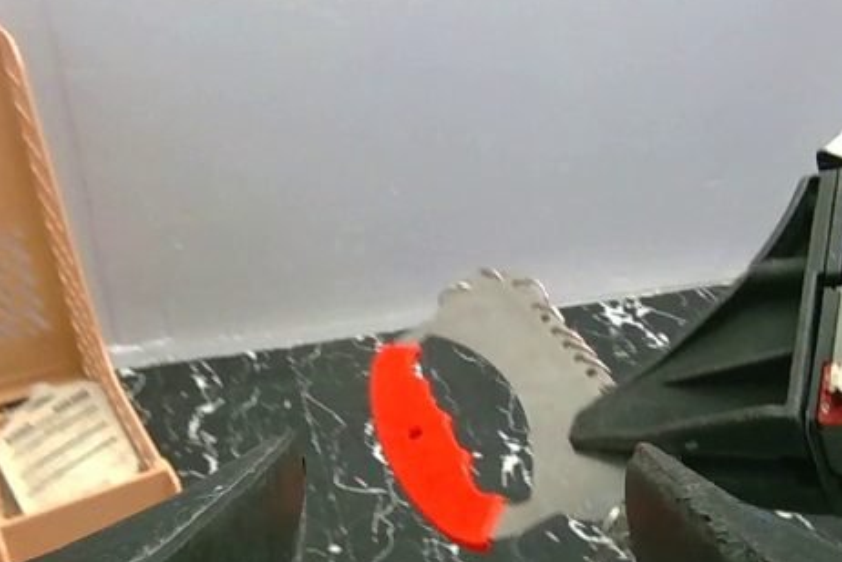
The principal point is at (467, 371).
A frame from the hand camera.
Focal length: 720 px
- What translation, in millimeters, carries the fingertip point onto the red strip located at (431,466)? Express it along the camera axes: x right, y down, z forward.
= (-12, 16, 114)
